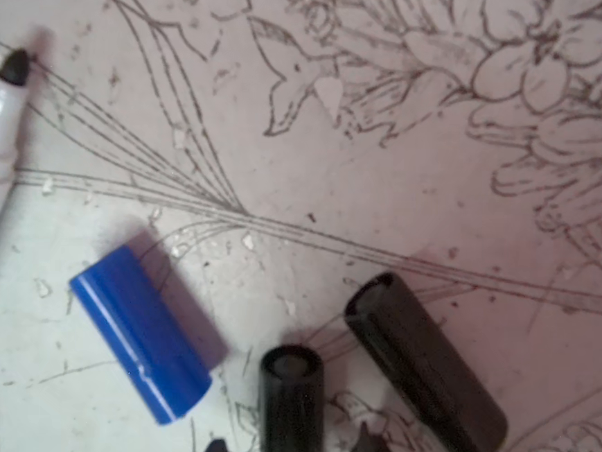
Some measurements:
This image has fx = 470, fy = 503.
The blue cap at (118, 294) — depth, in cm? Roughly 9.4cm
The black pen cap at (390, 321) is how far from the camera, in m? Roughly 0.084m
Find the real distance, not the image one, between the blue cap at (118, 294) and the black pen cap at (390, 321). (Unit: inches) Roughly 2.1in
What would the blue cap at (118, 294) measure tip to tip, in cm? Roughly 3.4cm
